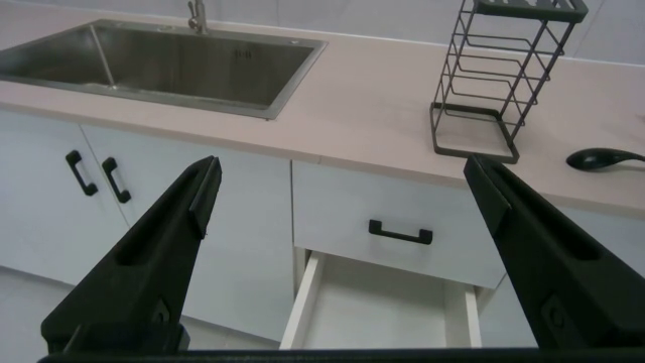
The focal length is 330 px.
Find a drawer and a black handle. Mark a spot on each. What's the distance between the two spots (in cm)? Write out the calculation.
Drawer: at (368, 306), depth ≈ 73.7 cm
Black handle: at (424, 238), depth ≈ 52.7 cm
Offset across the image ≈ 19.1 cm
Depth offset = 73.7 − 52.7 = 21.0 cm
Distance = √(offset across the image² + depth offset²) = √(19.1² + 21.0²) = 28.4 cm
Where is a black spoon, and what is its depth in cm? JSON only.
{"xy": [590, 159], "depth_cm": 46.7}
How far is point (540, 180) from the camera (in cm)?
45.0
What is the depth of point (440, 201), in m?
0.491
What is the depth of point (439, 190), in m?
0.477
